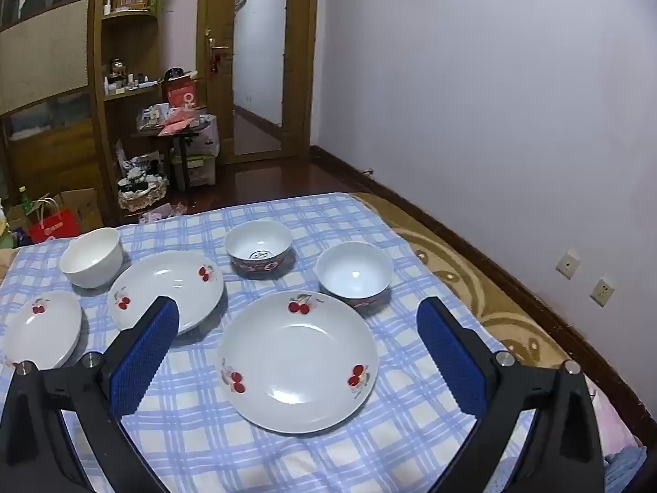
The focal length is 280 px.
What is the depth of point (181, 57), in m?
1.62
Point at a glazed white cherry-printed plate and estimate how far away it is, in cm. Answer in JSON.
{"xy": [298, 356], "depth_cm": 32.2}
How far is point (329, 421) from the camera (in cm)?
23.8
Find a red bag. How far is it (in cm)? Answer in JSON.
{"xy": [61, 224], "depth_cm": 86.9}
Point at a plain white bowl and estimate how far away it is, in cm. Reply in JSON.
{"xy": [99, 249], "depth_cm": 45.2}
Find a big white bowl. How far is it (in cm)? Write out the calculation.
Pixel: (257, 246)
Edges: (224, 246), (290, 246)
Span in the image = 290 − 224 = 66 px
True span ≈ 11.2 cm
Depth = focal length × true span ÷ span in the image = 280 × 11.2 ÷ 66 = 47.5 cm
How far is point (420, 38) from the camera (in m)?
1.16
